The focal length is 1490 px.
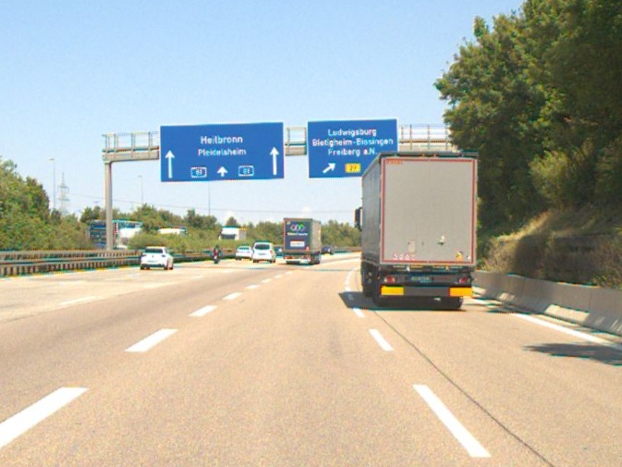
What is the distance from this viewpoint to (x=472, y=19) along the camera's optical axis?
7098 centimetres

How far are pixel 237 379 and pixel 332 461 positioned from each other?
22.2ft

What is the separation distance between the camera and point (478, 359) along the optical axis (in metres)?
21.7

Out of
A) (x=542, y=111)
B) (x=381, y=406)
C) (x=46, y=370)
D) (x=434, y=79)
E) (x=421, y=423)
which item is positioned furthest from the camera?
(x=434, y=79)

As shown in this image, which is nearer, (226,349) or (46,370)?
(46,370)

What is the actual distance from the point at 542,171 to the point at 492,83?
30.3ft

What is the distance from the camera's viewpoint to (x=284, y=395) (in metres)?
16.0

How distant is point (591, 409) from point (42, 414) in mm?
5453

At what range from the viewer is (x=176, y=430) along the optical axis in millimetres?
12835

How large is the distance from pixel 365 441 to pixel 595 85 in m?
28.1

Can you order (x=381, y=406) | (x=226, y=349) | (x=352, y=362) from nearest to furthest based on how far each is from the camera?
(x=381, y=406)
(x=352, y=362)
(x=226, y=349)

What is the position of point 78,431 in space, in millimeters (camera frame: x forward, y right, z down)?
(12633, -1979, 1606)

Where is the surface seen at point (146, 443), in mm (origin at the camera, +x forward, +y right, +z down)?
(11909, -1316, 1601)

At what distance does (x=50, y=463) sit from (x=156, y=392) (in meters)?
5.56

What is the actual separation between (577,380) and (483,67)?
1803 inches

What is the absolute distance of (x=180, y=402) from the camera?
50.0ft

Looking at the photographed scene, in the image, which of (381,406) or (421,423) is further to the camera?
(381,406)

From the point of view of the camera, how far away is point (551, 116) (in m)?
59.3

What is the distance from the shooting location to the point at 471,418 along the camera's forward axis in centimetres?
1417

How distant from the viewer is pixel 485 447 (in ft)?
39.7

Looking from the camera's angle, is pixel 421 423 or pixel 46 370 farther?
pixel 46 370

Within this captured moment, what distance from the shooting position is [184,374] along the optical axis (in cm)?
1838

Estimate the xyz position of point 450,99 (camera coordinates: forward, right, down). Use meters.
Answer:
(69.64, 6.50, -5.92)
